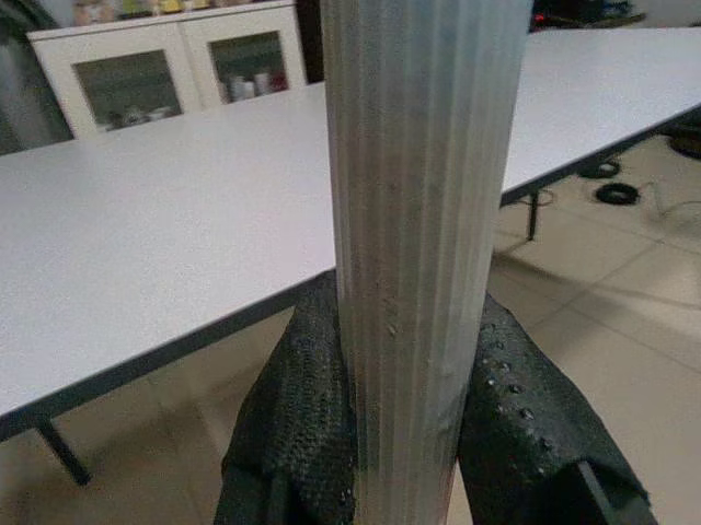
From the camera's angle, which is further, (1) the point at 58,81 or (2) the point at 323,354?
(1) the point at 58,81

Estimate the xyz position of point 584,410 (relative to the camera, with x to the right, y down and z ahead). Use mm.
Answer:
(32, 21, 62)

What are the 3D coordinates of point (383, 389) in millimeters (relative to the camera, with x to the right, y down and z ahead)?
(4, 19, 68)

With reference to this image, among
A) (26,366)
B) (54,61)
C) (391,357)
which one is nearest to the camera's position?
(391,357)

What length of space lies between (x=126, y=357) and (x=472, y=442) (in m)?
0.265

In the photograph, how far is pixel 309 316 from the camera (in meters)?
0.075

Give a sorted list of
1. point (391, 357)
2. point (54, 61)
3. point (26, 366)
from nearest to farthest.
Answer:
point (391, 357)
point (26, 366)
point (54, 61)

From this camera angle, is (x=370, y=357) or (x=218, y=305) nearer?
(x=370, y=357)

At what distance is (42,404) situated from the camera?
0.260m

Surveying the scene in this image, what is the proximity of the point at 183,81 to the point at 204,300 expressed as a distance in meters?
1.126

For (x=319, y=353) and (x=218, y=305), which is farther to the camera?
(x=218, y=305)

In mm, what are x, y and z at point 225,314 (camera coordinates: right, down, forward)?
(-88, 35, 303)

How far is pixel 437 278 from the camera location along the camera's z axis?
0.192 ft

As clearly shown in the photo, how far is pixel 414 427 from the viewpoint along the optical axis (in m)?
0.071

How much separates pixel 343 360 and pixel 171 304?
27.6 cm

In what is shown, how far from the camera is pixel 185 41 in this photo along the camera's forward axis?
1199mm

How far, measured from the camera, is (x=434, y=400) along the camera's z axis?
6.8cm

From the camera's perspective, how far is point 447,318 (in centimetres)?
6.1

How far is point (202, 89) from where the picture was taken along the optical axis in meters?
1.272

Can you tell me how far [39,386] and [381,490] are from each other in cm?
26.7

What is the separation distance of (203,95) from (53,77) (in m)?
0.361

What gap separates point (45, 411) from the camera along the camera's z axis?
0.865ft
